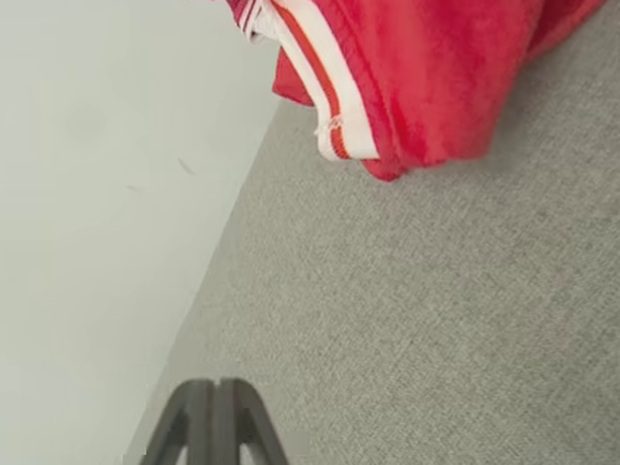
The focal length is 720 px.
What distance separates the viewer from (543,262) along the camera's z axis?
0.618 feet

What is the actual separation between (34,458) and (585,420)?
63.2 cm

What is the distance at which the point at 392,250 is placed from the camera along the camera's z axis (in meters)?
0.244

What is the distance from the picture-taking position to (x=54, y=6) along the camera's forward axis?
520 millimetres

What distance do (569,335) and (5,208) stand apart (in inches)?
19.69

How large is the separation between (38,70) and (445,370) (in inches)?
17.21

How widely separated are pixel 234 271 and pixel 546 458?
0.773 ft

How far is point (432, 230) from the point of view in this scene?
0.753ft

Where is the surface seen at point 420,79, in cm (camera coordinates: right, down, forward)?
(2.8, -3.9, 19.6)

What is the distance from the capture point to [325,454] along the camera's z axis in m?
0.239

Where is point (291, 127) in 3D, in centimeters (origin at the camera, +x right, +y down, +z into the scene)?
(-1.1, -5.2, 37.5)

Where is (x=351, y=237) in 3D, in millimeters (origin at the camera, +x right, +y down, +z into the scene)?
(15, 2, 273)

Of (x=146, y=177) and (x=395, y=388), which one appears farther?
(x=146, y=177)

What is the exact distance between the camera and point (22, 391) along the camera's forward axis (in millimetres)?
636

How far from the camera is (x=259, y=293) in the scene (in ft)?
1.111

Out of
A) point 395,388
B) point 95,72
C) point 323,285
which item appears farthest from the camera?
point 95,72

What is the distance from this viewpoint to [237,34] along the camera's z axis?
1.832ft

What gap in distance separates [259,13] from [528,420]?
0.624ft

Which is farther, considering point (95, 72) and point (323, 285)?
point (95, 72)

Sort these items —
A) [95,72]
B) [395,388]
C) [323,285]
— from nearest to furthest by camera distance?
[395,388]
[323,285]
[95,72]

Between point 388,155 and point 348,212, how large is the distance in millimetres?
79

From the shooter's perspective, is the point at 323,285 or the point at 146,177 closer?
the point at 323,285

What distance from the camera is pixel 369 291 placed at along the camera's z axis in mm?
250
